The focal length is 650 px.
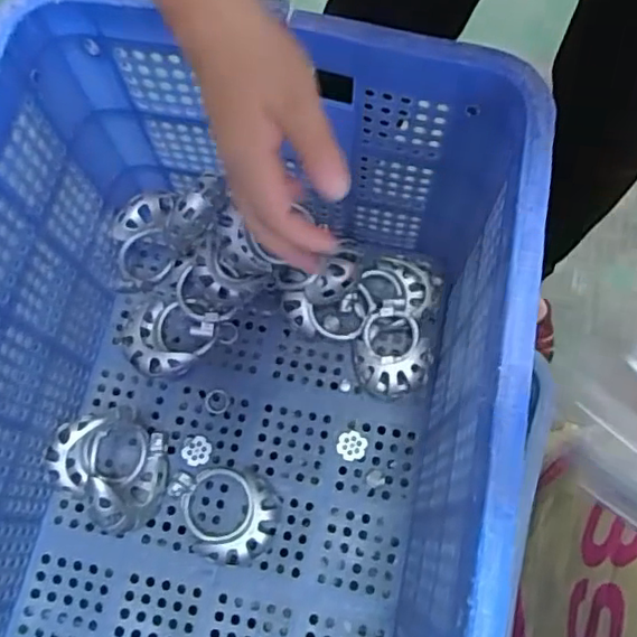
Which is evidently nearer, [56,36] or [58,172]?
[56,36]

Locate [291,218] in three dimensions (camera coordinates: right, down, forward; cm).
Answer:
(-1.4, -5.3, 34.6)

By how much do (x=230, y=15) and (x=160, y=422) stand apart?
403mm

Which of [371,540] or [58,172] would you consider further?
[371,540]

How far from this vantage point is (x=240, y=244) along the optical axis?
0.602 meters

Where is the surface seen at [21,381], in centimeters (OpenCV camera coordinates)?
(-22.8, 4.8, 50.9)

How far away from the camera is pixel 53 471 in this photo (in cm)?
56.6

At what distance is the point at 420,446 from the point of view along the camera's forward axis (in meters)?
0.585

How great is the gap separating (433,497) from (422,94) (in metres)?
0.285

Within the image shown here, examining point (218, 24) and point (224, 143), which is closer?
point (218, 24)

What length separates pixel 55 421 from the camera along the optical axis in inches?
22.58

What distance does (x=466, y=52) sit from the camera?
39.0 centimetres

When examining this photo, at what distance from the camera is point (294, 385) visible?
62.1 centimetres

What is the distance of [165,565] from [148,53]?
41.7cm

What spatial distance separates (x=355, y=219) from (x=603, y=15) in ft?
0.857

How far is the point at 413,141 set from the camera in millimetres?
473

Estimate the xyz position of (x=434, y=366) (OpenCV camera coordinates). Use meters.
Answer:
(0.109, 0.045, 0.609)

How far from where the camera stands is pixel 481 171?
0.472 metres

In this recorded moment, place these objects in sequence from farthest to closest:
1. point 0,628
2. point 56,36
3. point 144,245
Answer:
point 144,245 → point 0,628 → point 56,36

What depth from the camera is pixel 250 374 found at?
0.627 m

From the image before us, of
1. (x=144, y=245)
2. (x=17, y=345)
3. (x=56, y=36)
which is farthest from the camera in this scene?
(x=144, y=245)

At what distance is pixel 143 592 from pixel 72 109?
15.83 inches

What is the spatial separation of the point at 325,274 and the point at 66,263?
0.219 meters
